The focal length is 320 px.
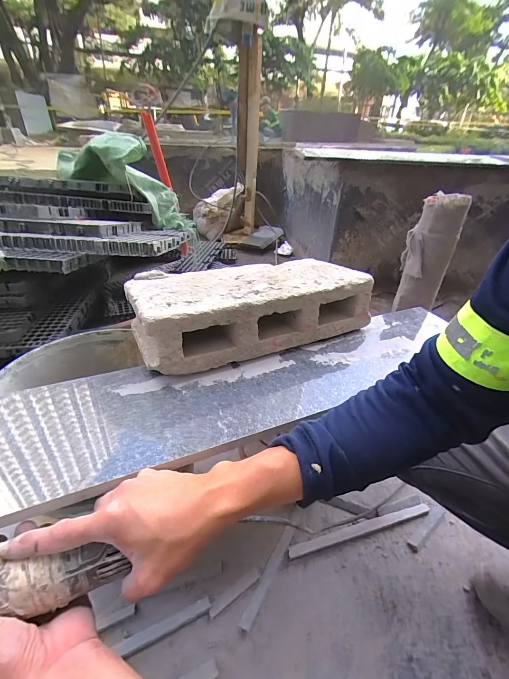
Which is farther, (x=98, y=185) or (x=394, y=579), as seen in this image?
(x=98, y=185)

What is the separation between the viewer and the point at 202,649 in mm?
472

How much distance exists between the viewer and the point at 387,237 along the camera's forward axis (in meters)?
1.465

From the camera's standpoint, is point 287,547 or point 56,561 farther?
point 287,547

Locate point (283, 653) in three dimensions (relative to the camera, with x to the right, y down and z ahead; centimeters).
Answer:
(4.3, 46.0, 47.1)

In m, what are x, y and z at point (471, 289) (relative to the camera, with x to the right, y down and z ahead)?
(1.119, -0.259, 1.659)

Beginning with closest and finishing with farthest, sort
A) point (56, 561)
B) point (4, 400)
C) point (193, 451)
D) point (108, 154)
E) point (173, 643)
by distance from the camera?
point (56, 561) < point (193, 451) < point (4, 400) < point (173, 643) < point (108, 154)

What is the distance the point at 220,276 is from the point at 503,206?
162.4cm

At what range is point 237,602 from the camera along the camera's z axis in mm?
523

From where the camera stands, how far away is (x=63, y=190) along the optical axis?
1.119m

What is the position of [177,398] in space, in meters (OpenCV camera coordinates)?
(-0.103, 0.079, 0.430)

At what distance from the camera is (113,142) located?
41.82 inches

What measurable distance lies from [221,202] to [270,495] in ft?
7.302

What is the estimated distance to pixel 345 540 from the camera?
0.609m

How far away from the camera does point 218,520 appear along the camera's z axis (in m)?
0.273

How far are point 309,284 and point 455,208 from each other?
0.422m

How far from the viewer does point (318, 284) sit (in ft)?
1.737

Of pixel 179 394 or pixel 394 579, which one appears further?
pixel 394 579

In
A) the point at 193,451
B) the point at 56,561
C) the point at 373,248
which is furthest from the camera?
the point at 373,248

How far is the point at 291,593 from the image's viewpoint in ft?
1.755

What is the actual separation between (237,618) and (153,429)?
0.365 meters

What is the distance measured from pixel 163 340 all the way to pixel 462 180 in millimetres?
1593

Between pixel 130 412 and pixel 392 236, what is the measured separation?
143.8 cm
